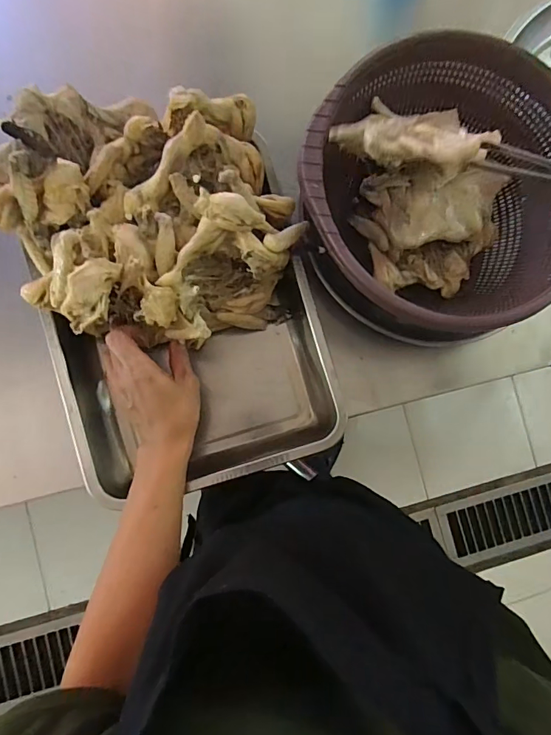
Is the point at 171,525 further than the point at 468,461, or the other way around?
the point at 468,461

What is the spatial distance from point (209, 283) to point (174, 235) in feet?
0.197

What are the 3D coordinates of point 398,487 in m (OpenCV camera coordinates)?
(0.406, 0.395, 1.388)

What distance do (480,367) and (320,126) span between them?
1.182 ft

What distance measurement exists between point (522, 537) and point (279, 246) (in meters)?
1.440

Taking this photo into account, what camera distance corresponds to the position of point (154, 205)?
0.470 meters

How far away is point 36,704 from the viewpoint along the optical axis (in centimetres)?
32.2

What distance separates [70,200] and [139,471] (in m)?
0.281

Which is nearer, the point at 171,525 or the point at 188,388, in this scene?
the point at 171,525

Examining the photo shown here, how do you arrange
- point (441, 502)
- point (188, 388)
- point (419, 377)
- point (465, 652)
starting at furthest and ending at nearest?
point (441, 502), point (419, 377), point (188, 388), point (465, 652)

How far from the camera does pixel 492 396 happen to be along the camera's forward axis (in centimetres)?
145.8

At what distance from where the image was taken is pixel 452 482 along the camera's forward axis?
1412mm

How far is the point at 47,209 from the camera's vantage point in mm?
471

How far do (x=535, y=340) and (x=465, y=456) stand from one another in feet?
3.106

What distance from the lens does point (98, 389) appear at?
53.4 centimetres

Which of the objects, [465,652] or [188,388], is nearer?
[465,652]

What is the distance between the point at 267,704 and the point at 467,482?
4.567ft

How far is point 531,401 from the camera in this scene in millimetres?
1456

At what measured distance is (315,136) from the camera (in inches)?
17.99

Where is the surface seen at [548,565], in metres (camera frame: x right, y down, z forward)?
(0.926, 0.671, 1.394)

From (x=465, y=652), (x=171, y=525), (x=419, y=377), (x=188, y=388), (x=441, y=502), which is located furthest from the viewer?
(x=441, y=502)

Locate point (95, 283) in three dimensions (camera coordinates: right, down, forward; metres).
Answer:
(-0.167, -0.077, 0.421)

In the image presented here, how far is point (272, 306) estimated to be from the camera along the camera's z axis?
1.796 feet
